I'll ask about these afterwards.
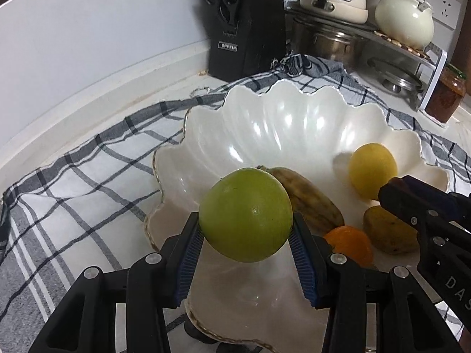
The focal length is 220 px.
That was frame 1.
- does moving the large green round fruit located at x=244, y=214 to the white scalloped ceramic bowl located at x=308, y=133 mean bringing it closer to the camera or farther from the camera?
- farther
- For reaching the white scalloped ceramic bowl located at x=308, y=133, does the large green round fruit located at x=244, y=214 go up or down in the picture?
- up
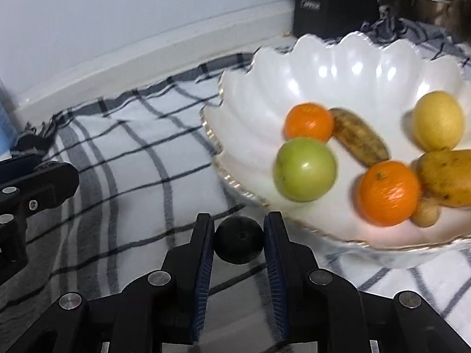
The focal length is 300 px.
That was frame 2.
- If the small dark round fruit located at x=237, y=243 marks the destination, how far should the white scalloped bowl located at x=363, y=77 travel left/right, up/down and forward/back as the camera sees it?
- left by 5.8 inches, then down by 4.6 inches, then back by 8.1 inches
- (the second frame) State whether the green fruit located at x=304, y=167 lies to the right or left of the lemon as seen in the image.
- left
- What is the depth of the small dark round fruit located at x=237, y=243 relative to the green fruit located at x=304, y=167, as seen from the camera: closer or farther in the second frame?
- closer
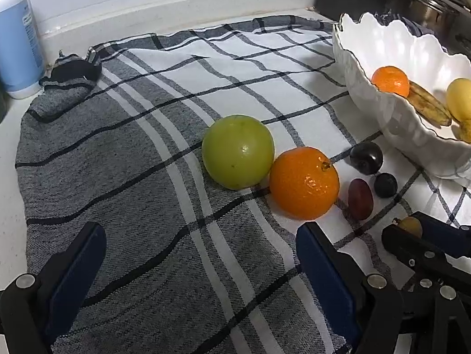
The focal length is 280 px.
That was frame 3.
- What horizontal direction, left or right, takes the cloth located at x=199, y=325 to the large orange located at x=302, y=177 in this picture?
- right
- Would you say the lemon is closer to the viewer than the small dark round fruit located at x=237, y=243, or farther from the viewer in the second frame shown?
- farther
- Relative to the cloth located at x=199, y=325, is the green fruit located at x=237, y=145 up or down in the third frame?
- up
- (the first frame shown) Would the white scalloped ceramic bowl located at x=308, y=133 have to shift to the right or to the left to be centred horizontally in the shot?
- left
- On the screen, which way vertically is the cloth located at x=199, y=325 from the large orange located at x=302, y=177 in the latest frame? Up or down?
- down
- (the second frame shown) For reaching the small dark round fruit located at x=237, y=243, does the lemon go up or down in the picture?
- down
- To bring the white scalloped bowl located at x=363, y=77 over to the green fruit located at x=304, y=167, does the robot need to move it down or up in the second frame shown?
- down
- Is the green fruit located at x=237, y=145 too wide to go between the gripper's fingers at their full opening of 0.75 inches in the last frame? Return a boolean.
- true
